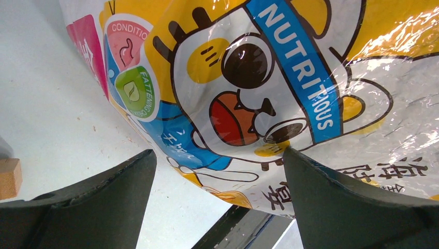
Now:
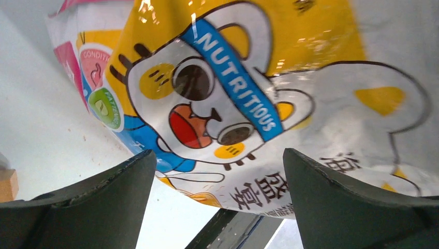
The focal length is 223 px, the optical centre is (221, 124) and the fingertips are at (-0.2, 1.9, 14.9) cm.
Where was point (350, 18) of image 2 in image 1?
out of view
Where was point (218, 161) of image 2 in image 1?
[256, 159]
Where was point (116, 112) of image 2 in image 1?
[150, 97]
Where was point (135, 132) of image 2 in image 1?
[169, 123]
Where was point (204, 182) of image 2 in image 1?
[234, 181]
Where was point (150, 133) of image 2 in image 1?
[186, 124]
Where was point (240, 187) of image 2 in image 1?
[276, 185]
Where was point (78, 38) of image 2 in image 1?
[105, 8]
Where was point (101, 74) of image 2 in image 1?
[136, 51]
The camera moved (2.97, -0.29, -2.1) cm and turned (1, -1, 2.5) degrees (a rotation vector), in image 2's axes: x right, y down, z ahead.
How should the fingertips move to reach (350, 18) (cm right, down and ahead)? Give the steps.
Same point in image 1: out of view, so can't triangulate
Estimated depth ≈ 9.9 cm
Right of the camera = (x − centre x) × depth ÷ focal length = (350 − 221) × 9.9 ÷ 223 = 5.7 cm
Down from the camera = (y − centre y) × depth ÷ focal length = (18 − 124) × 9.9 ÷ 223 = -4.7 cm
Offset = (right, down, depth) − fingertips = (5.7, -4.7, 9.9) − (-0.2, 1.9, 14.9) = (5.9, -6.6, -5.0) cm
Between the fingers? no
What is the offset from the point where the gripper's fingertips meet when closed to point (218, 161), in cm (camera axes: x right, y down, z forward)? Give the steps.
Same point in image 1: (256, 159)
Lens distortion: small
With the camera's turn undone = (256, 159) rotated by (-1, 1, -2.5) degrees = (262, 161)
Parallax in x = 262 − 218 = 44 px
Pixels from centre = 262 − 221 = 41 px
Depth = (focal length × move right − pixels from centre × move ahead) ÷ parallax = (223 × 2.97 − 41 × (-2.1)) ÷ 44 = (662.31 − (-86.1)) ÷ 44 = 748.41 ÷ 44 = 17.0 cm
Right of the camera = (x − centre x) × depth ÷ focal length = (218 − 221) × 17.0 ÷ 223 = -0.2 cm
Down from the camera = (y − centre y) × depth ÷ focal length = (161 − 124) × 17.0 ÷ 223 = 2.8 cm
Offset = (right, down, depth) − fingertips = (-0.2, 2.8, 17.0) − (-0.2, 1.9, 14.9) = (0.0, 0.9, 2.1) cm
Between the fingers? no
